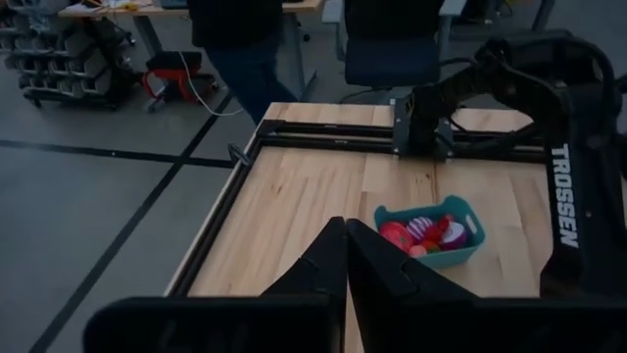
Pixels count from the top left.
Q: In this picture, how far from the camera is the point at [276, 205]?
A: 0.6 metres
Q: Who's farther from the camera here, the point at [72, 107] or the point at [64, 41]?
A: The point at [72, 107]
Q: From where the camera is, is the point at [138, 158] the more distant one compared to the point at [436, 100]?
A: Yep
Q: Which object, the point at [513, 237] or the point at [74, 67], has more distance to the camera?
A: The point at [74, 67]
